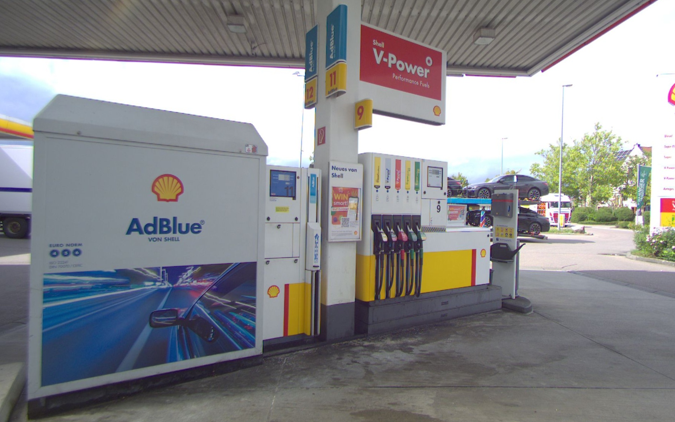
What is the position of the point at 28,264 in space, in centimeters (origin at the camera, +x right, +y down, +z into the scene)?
(-219, 37, 270)

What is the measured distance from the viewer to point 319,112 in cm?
430

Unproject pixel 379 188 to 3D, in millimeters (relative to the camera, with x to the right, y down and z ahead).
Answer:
(518, -260, 4517)

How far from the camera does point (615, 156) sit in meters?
61.4

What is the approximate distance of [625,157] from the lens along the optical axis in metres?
60.7

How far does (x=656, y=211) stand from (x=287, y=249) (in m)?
17.1

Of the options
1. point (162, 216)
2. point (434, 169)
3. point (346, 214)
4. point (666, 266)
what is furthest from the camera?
point (666, 266)

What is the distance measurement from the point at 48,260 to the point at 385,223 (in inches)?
128

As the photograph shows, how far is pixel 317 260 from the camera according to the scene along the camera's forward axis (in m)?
4.34

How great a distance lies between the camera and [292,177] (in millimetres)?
3944

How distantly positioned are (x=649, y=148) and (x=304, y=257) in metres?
17.3

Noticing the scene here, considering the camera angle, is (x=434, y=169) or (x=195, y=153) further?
(x=434, y=169)

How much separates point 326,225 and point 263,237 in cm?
75

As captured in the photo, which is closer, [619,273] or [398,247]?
[398,247]

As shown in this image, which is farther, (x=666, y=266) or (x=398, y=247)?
(x=666, y=266)

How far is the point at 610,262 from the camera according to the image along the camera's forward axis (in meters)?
11.8

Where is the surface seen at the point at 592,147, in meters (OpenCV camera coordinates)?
(39.78, -9.45, 56.93)

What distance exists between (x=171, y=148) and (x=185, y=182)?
0.95 ft

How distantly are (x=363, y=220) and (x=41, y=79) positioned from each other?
10.4 ft

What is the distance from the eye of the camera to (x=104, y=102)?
2.97m

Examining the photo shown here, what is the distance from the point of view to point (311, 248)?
3.95 m

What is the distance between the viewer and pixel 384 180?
4.55m

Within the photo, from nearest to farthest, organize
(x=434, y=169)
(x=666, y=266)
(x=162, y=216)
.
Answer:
(x=162, y=216) < (x=434, y=169) < (x=666, y=266)
